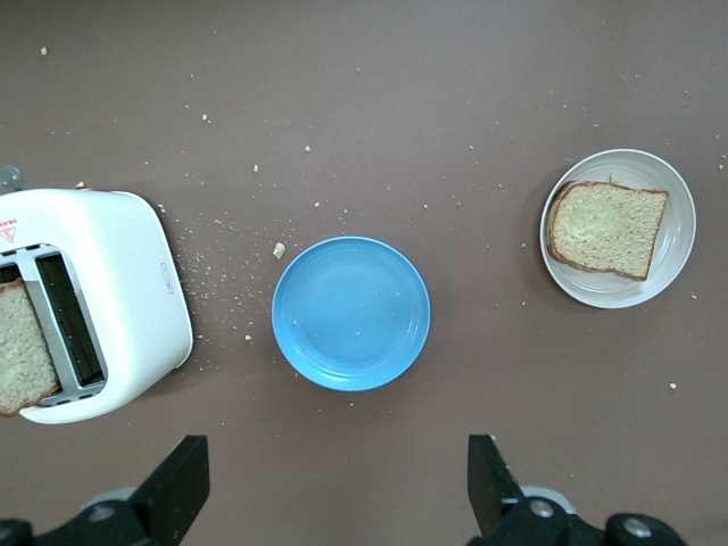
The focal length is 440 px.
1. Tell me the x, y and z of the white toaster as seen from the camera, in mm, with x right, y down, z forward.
-254, -23, 399
